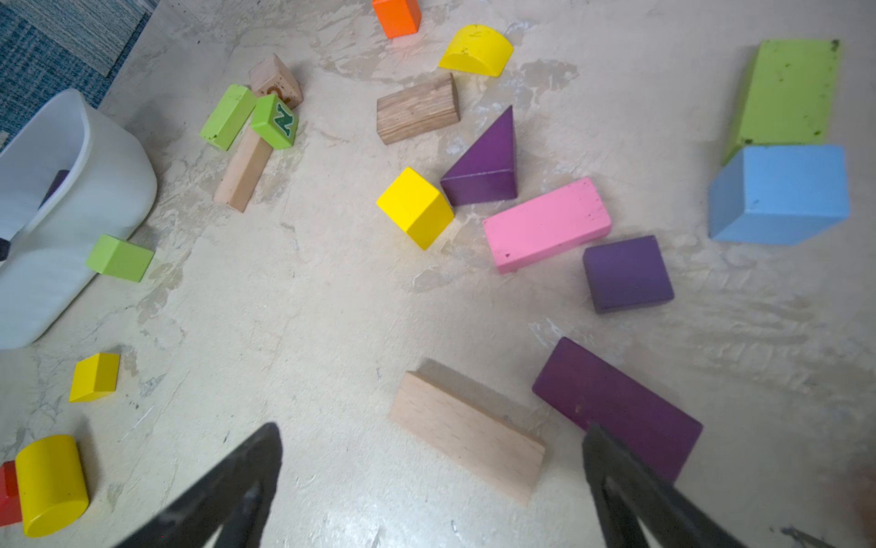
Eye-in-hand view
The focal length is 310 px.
The fingertips would draw level with the lime-green block located at (x=789, y=82) after a forward move of 10.8 centimeters.
Relative to the end effector, the lime-green block located at (x=789, y=82) falls on the right.
To point right at the purple cube located at (x=628, y=278), I need to shift 9.2 centimeters to the right and 2.0 centimeters up.
